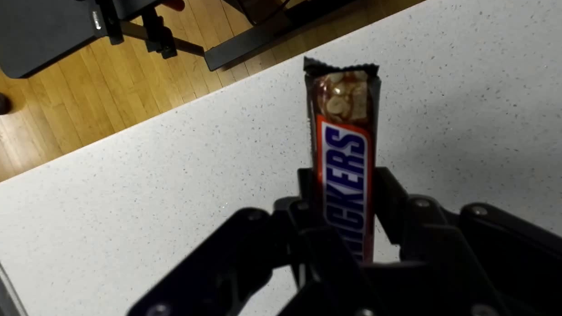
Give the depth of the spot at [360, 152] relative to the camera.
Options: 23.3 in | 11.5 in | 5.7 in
5.7 in
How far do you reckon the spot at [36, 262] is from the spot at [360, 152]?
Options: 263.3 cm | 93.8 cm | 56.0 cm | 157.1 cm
56.0 cm
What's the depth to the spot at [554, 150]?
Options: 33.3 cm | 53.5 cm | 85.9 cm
33.3 cm
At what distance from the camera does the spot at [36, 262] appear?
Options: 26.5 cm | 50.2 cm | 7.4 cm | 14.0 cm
50.2 cm
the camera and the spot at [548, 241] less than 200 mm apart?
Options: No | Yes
Yes
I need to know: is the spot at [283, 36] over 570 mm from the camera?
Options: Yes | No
Yes
